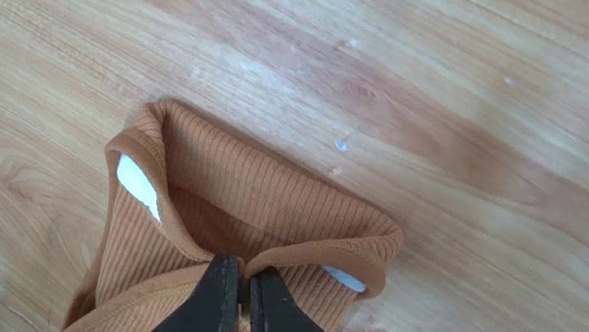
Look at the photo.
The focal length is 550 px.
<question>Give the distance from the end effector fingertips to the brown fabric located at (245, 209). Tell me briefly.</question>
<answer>22 millimetres, roughly.</answer>
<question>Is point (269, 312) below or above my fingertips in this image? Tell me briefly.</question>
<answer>In the image, point (269, 312) is below the fingertips.</answer>
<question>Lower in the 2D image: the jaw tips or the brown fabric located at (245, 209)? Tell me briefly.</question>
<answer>The jaw tips are lower in the 2D image.</answer>
